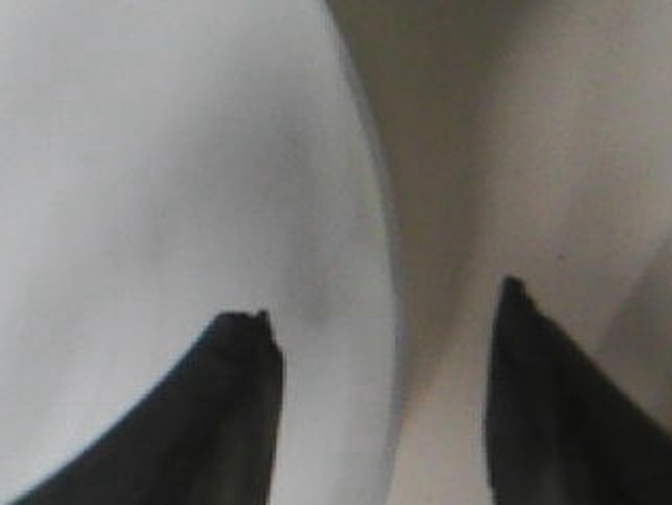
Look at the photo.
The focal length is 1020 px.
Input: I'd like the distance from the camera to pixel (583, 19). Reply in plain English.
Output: The distance from the camera to pixel (583, 19) is 0.141 metres.
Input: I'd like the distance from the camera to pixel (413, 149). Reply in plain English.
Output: The distance from the camera to pixel (413, 149) is 0.150 metres.
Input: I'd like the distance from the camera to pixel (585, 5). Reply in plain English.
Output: The distance from the camera to pixel (585, 5) is 0.141 metres.
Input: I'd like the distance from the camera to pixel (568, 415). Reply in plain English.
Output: The distance from the camera to pixel (568, 415) is 0.096 metres.
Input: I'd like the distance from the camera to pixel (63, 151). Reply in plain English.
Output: The distance from the camera to pixel (63, 151) is 0.160 metres.
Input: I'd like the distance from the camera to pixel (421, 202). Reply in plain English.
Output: The distance from the camera to pixel (421, 202) is 0.151 metres.
